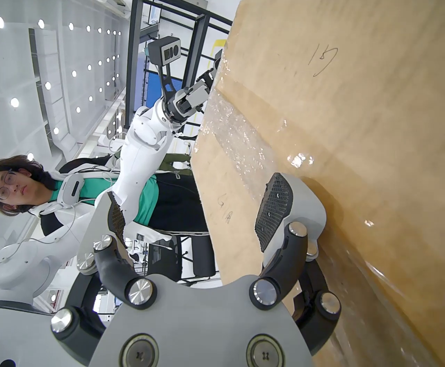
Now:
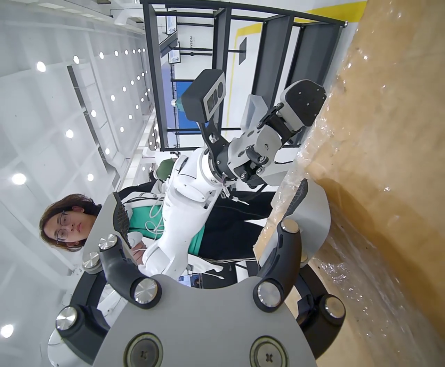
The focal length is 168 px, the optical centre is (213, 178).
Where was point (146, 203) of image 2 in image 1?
[99, 175]
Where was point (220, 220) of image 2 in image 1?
[174, 195]
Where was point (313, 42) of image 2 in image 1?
hidden
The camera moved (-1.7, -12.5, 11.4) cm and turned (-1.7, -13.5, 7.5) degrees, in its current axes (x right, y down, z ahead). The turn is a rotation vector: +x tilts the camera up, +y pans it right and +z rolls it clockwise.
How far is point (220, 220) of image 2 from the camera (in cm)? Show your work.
In image 1: (174, 195)
Lens distortion: small
With the camera's turn undone = (174, 195) rotated by (1.7, 13.5, -7.5) degrees = (216, 192)
Parallax in y = 192 − 220 = -28 px
Pixels from centre = 192 − 178 = 14 px
Depth = (focal length × move down − pixels from centre × move ahead) ÷ parallax = (168 × (-12.5) − 14 × 11.4) ÷ (-28) = (-2100 − 159.6) ÷ (-28) = -2259.6 ÷ (-28) = 80.7 cm
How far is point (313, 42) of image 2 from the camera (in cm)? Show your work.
In image 1: hidden, so can't triangulate
Depth by eye ≈ 94.5 cm
